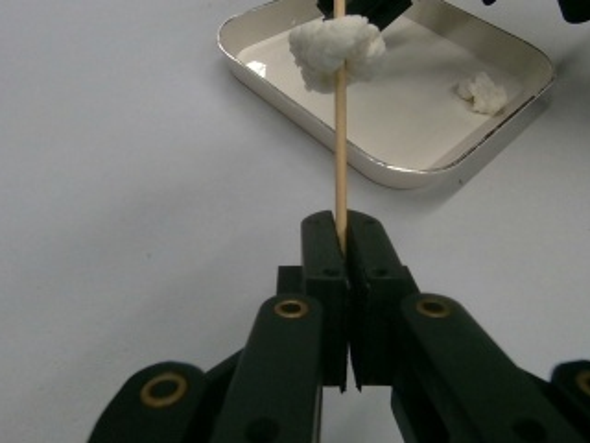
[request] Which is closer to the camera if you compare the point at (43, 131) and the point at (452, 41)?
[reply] That's the point at (43, 131).
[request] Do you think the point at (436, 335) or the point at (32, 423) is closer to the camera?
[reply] Pretty sure it's the point at (436, 335).
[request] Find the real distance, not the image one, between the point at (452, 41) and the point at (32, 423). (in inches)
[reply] approx 11.4 inches
